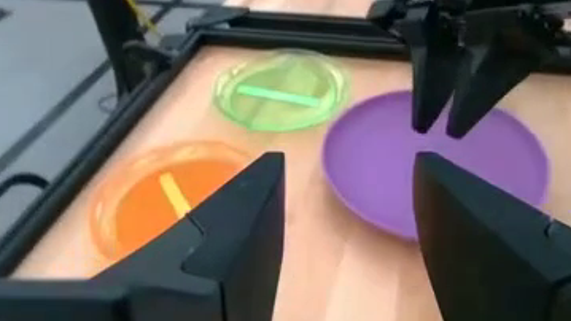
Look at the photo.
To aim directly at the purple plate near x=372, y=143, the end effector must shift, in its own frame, down.
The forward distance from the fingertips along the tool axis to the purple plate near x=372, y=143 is 368 millimetres.
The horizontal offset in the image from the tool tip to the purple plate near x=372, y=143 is 55 millimetres to the right.
